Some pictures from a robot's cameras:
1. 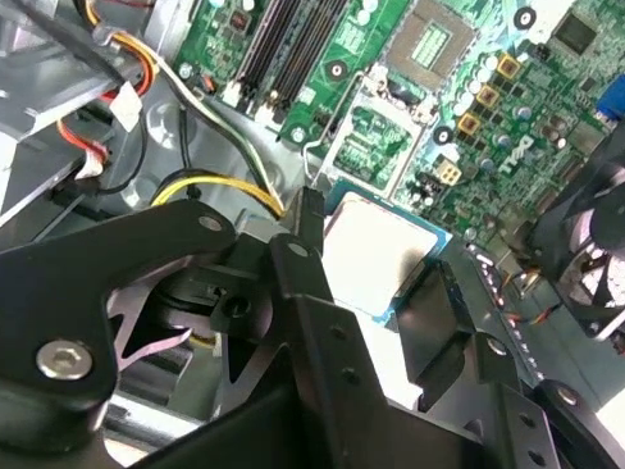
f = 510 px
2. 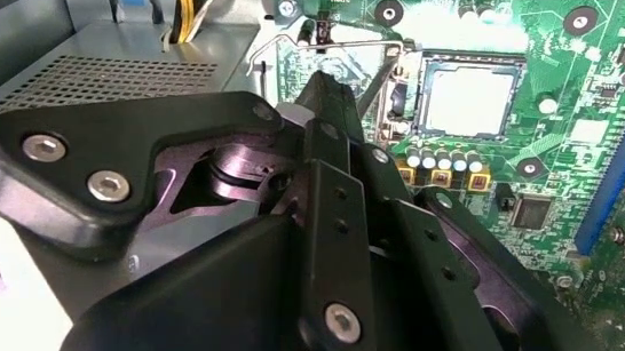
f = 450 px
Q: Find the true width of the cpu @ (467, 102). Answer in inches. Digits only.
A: 1.5
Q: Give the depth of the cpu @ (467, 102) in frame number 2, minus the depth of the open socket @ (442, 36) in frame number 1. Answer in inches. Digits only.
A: -3.0
